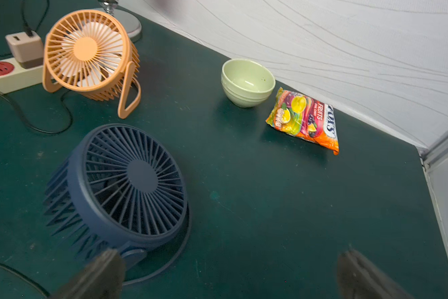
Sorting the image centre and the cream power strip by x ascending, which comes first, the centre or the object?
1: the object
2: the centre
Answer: 1
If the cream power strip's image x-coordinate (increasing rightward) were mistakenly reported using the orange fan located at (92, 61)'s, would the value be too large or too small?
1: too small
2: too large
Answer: 2
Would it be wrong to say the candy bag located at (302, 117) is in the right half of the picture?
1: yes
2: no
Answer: 2
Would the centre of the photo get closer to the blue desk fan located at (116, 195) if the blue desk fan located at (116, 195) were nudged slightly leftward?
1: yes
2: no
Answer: 2
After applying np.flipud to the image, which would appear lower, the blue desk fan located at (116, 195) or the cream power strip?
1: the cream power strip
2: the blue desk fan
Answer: 1
